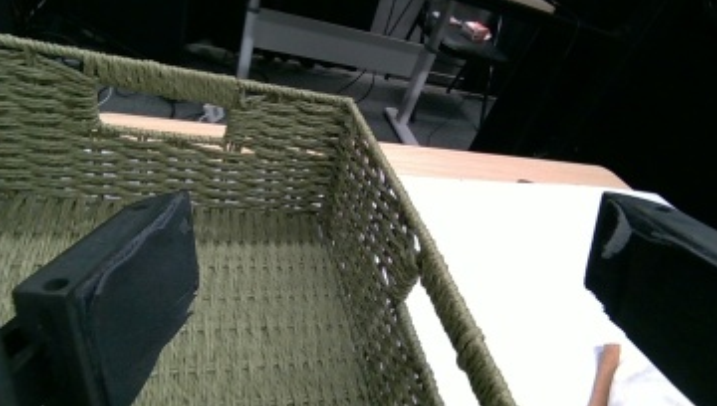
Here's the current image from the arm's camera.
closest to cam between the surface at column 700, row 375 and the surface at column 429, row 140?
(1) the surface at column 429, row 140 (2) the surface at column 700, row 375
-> 2
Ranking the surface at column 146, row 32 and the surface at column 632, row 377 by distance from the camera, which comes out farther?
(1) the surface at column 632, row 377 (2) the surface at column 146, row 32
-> 2
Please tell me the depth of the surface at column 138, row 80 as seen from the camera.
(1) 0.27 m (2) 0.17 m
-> 1
